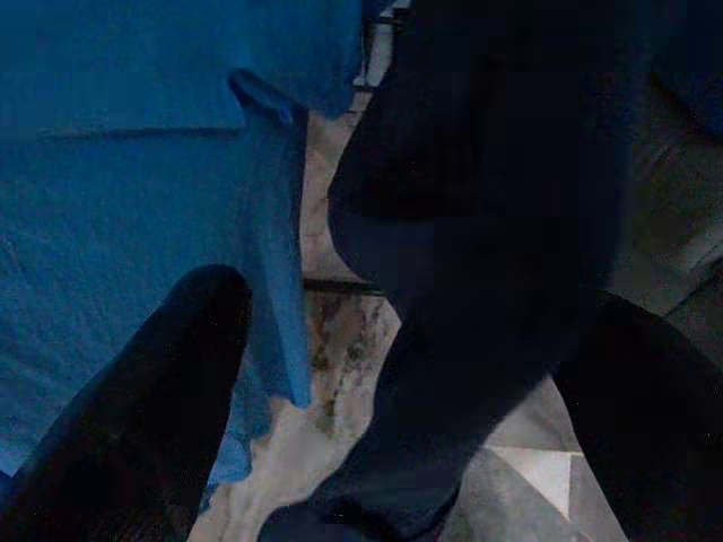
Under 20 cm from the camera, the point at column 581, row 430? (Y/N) Y.
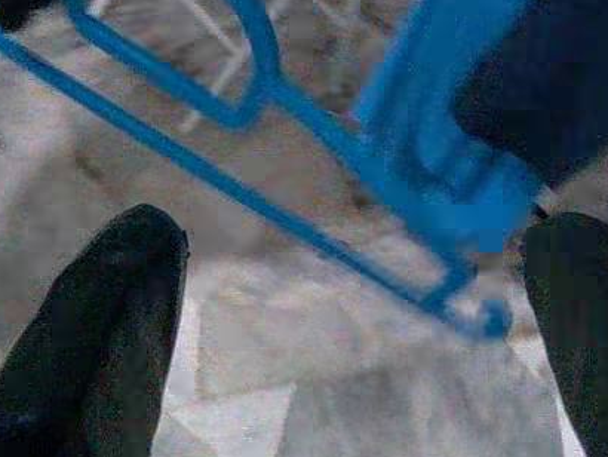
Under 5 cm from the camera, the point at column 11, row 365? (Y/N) N.
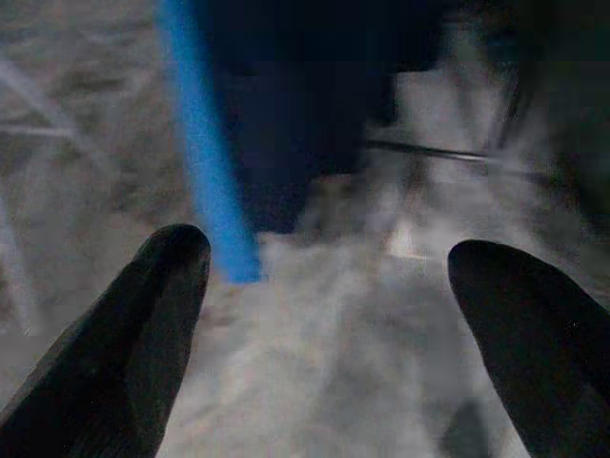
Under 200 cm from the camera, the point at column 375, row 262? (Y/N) Y.
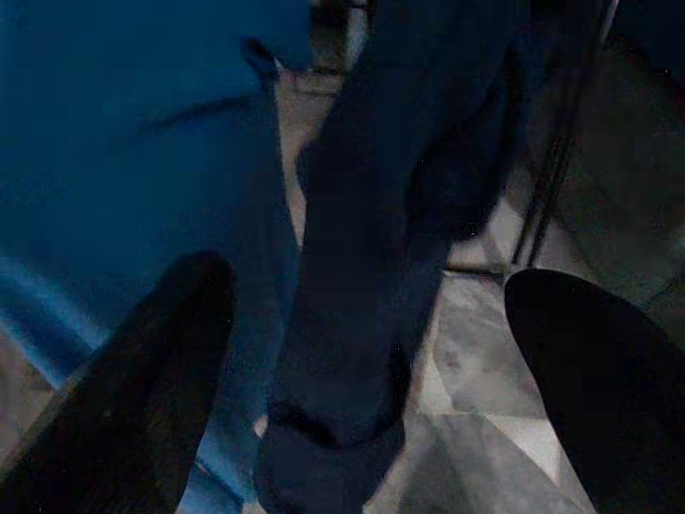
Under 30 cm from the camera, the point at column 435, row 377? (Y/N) N.
